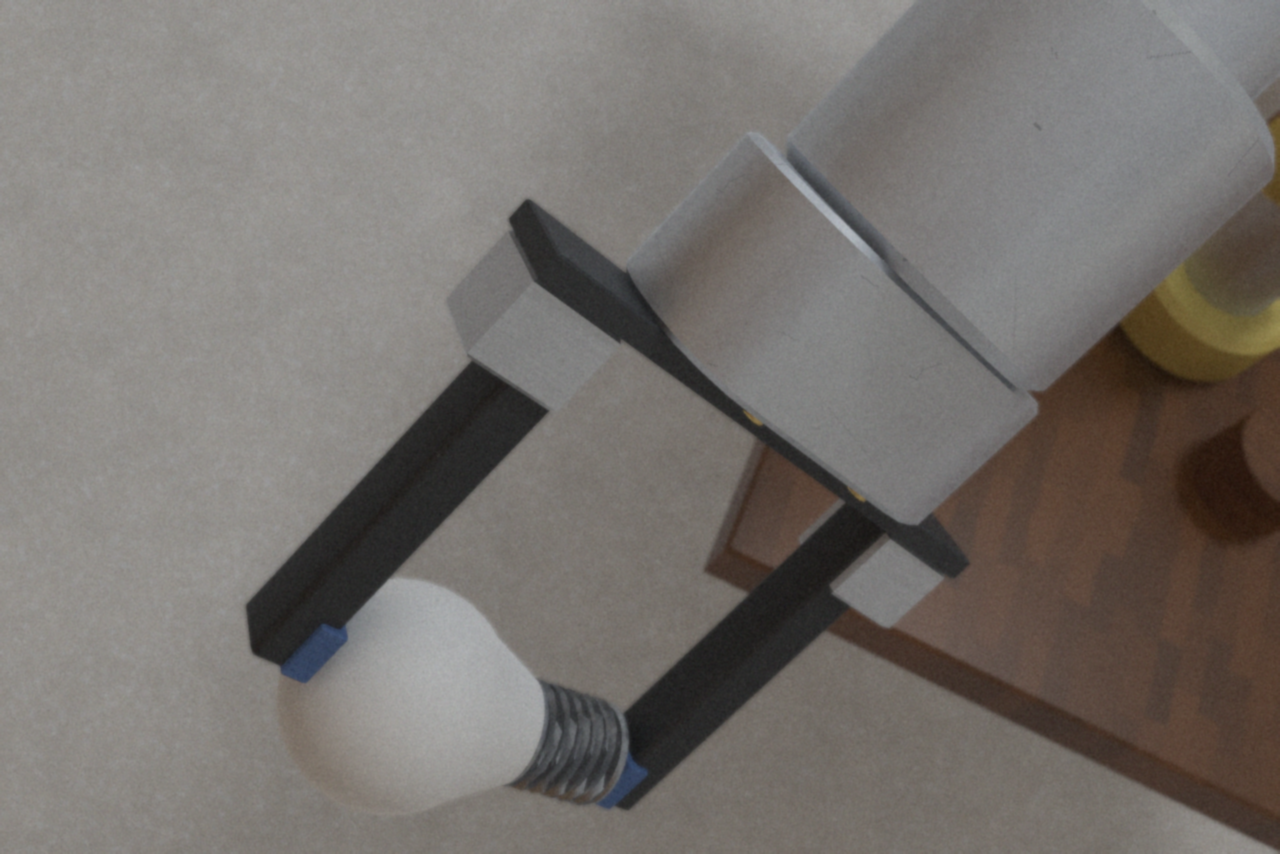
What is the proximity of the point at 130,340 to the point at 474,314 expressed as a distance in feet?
3.54

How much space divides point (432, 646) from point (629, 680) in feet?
3.17

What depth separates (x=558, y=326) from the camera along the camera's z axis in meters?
0.24

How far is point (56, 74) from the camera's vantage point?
131.5cm

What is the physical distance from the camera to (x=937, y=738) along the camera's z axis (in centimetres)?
127.7

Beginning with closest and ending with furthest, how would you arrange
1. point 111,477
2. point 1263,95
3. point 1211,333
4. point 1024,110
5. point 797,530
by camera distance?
point 1024,110 → point 797,530 → point 1211,333 → point 1263,95 → point 111,477

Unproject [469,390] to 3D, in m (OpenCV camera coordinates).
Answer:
(-0.032, -0.007, 0.251)

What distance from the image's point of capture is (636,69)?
1502mm

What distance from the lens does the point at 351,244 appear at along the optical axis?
4.345 ft

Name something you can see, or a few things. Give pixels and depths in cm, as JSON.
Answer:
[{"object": "bulb", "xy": [442, 713], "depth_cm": 27.0}]

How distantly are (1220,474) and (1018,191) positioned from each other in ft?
1.27

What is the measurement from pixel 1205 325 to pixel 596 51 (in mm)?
1039

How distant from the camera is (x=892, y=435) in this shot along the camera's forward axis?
258 millimetres

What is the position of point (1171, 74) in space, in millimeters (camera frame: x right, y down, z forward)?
(87, -58, 221)

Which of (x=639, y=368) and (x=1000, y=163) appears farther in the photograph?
(x=639, y=368)

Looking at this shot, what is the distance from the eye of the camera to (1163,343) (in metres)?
0.59

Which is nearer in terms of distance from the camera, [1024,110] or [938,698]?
[1024,110]

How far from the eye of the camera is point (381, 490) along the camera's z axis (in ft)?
0.84
